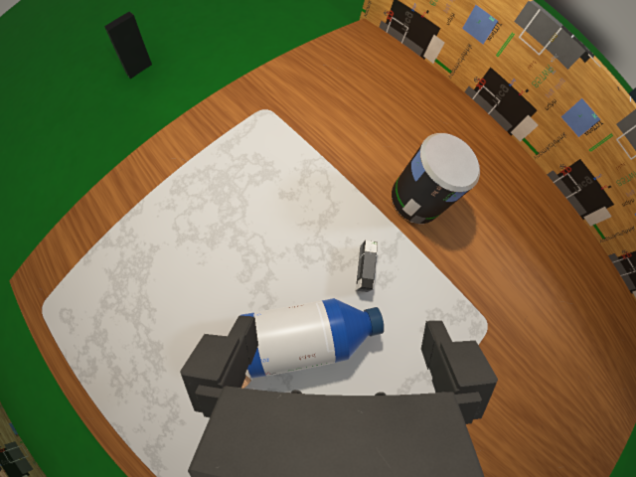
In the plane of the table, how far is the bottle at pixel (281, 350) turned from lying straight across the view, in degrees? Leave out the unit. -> 11
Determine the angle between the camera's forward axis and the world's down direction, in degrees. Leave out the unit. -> 18
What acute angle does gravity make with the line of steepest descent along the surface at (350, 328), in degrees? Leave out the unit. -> 55
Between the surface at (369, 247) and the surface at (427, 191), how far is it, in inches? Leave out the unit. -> 3.6
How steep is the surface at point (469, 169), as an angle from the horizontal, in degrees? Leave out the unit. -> 0
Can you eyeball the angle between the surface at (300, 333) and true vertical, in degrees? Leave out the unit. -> 82
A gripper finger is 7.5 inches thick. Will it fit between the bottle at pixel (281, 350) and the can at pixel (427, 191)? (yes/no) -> no
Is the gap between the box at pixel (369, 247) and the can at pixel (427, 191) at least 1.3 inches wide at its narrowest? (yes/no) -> yes
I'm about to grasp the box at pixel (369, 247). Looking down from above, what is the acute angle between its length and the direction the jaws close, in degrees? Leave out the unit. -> 84
